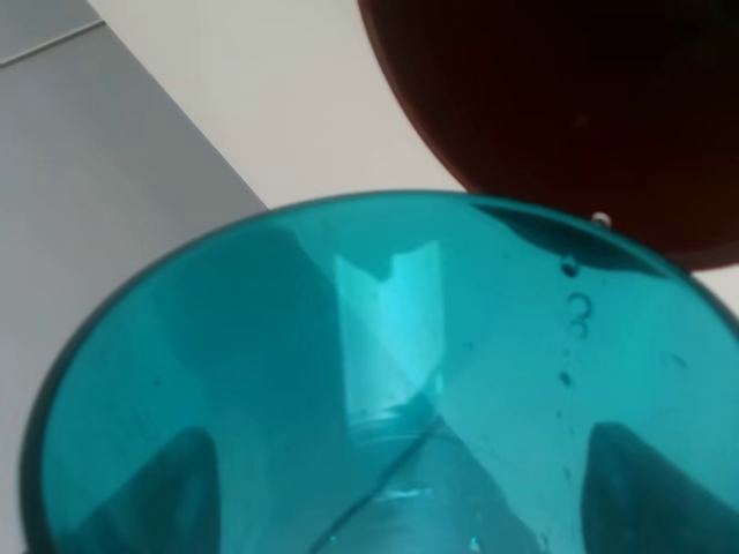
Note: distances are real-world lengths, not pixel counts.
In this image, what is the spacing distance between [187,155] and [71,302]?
5.45 inches

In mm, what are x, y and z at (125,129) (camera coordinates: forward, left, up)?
(522, 179, 106)

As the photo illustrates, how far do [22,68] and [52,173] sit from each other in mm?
86

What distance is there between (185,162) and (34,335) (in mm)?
162

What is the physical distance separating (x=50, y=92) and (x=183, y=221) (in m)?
0.13

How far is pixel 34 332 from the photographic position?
0.46m

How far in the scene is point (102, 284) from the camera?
18.93 inches

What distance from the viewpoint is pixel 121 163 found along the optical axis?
51.3 centimetres

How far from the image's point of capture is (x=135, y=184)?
1.676 ft

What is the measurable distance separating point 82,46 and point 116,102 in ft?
0.17

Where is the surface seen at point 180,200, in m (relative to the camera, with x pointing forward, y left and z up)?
(0.518, 0.138, 0.054)

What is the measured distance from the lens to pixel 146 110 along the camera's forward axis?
1.745 ft

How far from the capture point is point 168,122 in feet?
1.75

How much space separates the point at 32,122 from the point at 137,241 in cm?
11.3

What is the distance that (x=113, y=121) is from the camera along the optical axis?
0.52 metres

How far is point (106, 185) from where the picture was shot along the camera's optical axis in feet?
1.65

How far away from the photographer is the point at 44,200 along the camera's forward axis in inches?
19.19

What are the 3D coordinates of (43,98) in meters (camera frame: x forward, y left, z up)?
(0.511, 0.234, 0.126)
